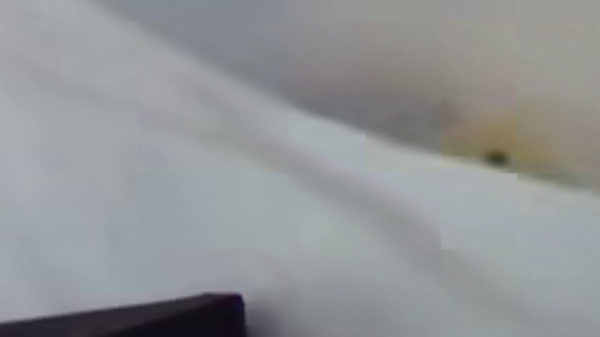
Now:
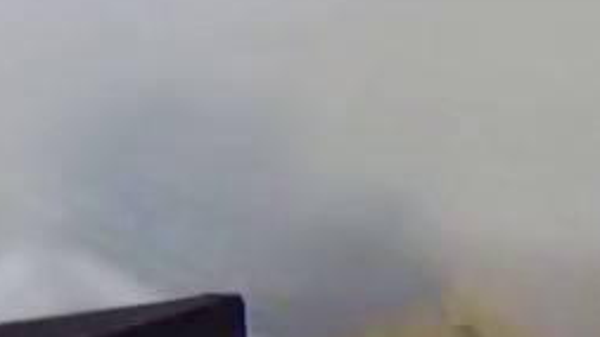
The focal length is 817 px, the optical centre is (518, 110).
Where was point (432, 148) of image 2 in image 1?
out of view
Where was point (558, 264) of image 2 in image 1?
[586, 129]
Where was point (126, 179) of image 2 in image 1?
out of view
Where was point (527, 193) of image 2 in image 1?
[567, 42]
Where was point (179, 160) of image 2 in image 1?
out of view
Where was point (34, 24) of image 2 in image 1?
out of view
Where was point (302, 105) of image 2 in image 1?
out of view
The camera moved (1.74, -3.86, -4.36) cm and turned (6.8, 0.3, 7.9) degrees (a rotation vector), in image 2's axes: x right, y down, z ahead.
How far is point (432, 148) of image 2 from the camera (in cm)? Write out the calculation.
Match in image 1: out of view, so can't triangulate
Estimated depth ≈ 44.8 cm
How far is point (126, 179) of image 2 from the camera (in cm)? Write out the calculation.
Match in image 1: out of view, so can't triangulate
Estimated depth ≈ 35.6 cm
